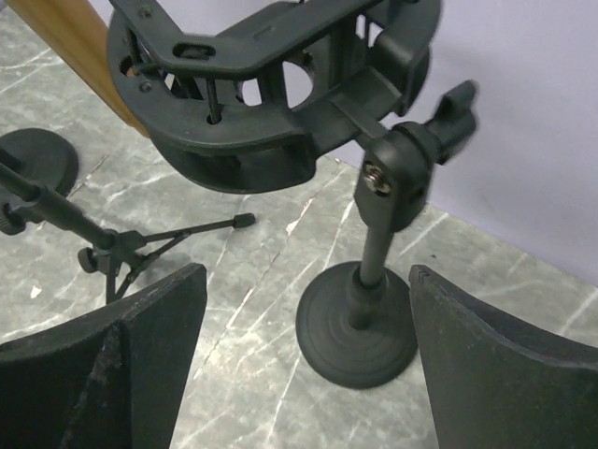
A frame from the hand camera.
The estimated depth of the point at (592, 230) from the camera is 298 mm.
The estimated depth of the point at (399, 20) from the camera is 118 mm.
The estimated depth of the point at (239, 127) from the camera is 110 mm.
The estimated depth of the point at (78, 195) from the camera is 436 mm.
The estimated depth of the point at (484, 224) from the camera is 374 mm.
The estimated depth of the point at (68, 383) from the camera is 73 mm.
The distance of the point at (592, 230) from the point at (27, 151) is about 538 mm.
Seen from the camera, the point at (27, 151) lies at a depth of 440 mm.
